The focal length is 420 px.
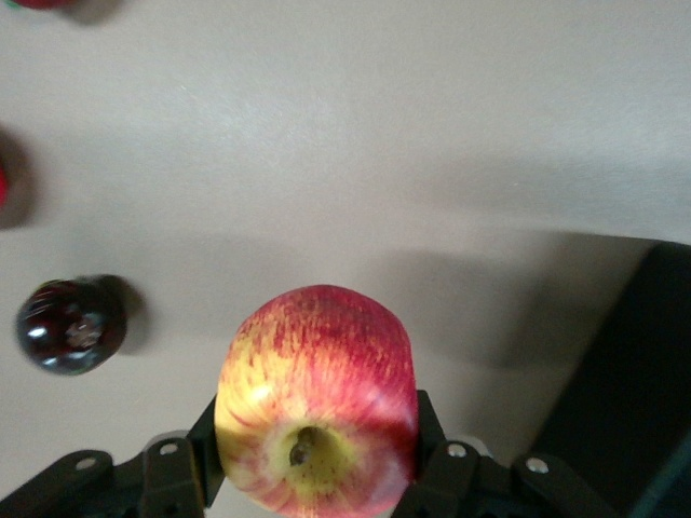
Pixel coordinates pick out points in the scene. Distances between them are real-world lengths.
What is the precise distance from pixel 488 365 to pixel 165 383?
233mm

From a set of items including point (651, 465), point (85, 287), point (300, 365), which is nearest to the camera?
point (300, 365)

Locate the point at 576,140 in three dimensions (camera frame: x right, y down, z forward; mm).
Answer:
(129, -70, 237)

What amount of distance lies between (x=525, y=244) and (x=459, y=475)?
0.185 metres

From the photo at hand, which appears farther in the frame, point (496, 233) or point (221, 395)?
point (496, 233)

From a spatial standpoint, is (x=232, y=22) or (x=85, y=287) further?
(x=85, y=287)

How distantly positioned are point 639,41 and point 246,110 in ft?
0.722

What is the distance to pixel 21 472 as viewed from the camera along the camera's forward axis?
35.2 centimetres

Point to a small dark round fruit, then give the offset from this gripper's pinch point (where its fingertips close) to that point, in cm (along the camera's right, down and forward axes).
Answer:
(66, 324), offset (-16.1, -2.6, 8.7)

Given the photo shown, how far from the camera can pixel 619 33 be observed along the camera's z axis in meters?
0.221

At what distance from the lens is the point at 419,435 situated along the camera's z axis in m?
0.128

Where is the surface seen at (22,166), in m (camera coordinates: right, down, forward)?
(-0.220, -0.065, 0.279)

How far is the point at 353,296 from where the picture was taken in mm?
143

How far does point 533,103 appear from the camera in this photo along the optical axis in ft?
0.768

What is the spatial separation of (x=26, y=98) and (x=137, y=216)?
0.100 m

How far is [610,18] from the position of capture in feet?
0.721

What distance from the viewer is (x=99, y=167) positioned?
27.3 cm

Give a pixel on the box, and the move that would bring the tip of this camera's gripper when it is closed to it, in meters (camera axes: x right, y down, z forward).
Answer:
(637,398), offset (0.156, 0.006, 0.046)

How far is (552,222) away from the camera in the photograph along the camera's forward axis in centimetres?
25.0
